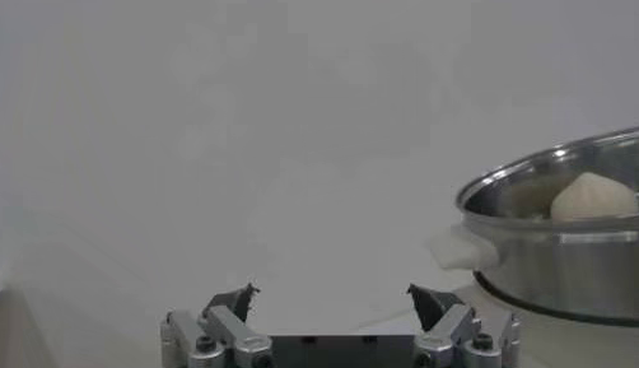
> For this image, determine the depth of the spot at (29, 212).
62.8 cm
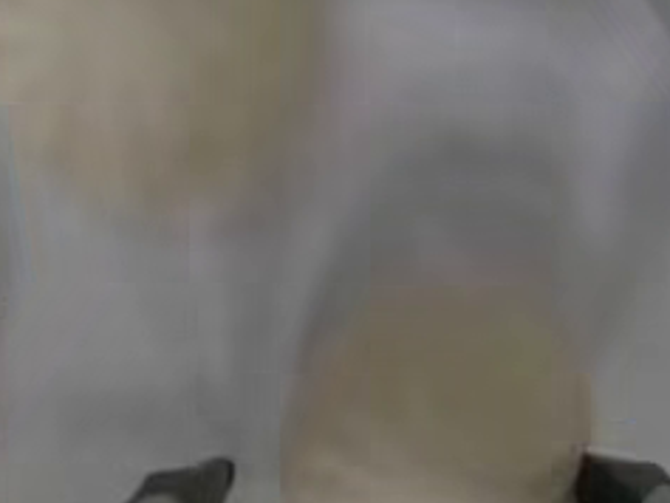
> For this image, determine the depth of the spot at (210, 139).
21.3 cm
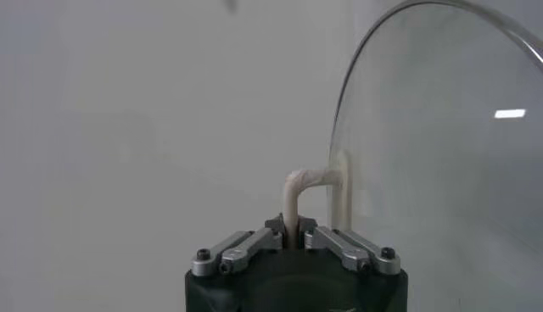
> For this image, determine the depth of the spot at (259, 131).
55.4 cm
